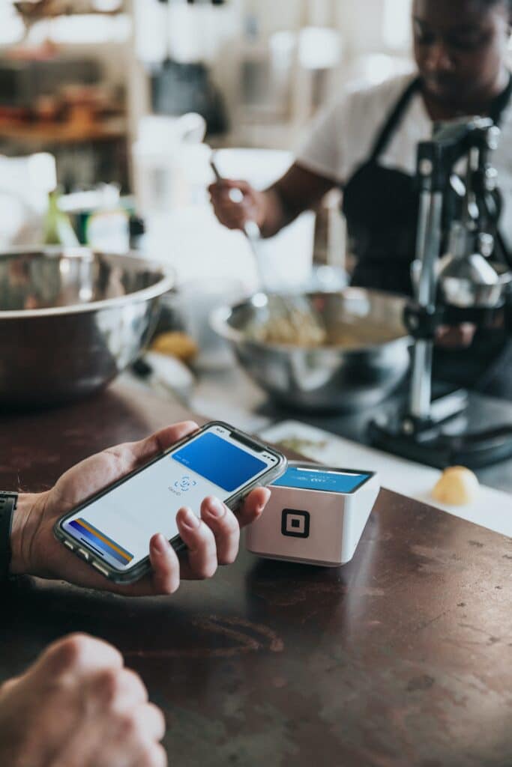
How far into the scene is the smartphone at [162, 497], counting from the camera, in inches? Return JSON.
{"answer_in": 28.8}

